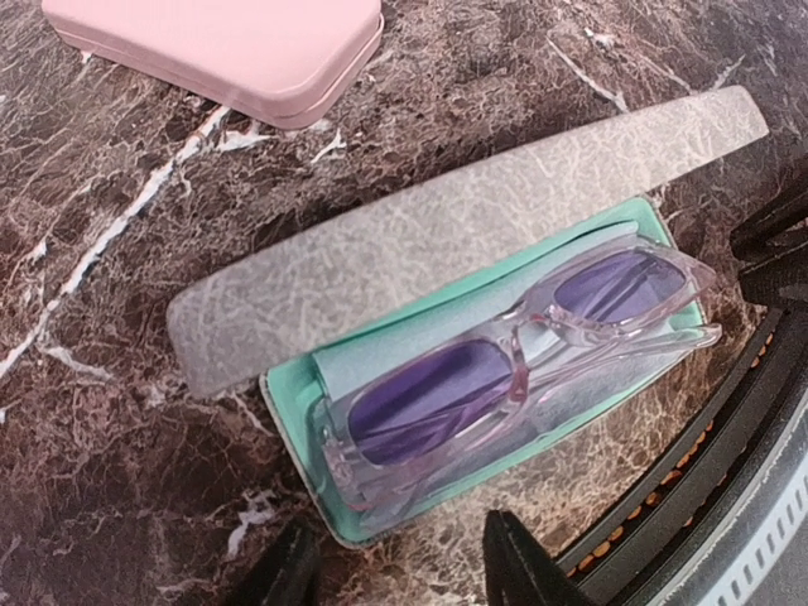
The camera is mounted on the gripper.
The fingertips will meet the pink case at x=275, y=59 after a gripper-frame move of 4.3 cm left, 11.1 cm up and 8.8 cm forward.
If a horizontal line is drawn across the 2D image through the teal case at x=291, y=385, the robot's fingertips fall below it.
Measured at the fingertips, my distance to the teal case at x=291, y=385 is 5.5 cm.
